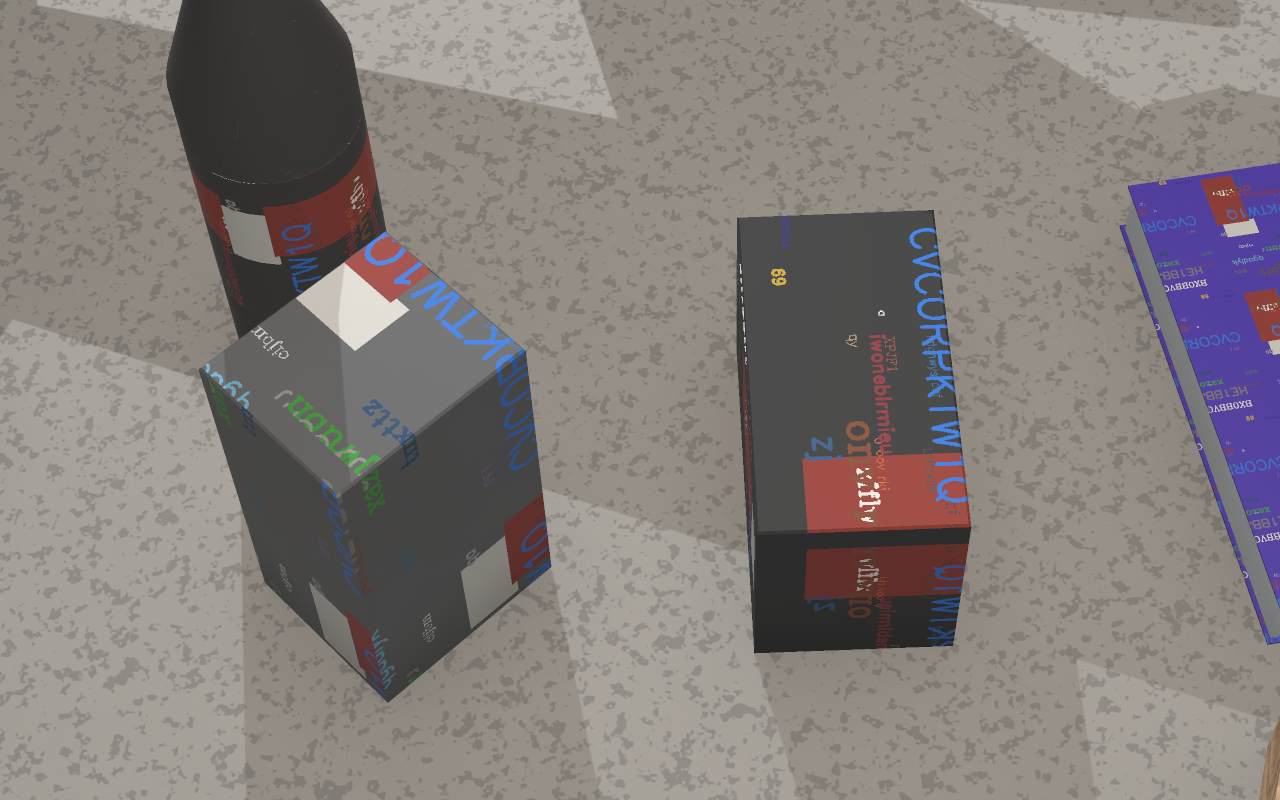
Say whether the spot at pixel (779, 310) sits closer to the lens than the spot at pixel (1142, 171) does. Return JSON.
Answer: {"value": true}
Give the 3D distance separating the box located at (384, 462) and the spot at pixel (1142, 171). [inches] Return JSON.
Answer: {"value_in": 14.0}
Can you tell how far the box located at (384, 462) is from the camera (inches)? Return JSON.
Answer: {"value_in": 27.9}
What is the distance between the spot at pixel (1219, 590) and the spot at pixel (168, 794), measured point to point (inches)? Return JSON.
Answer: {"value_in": 13.9}
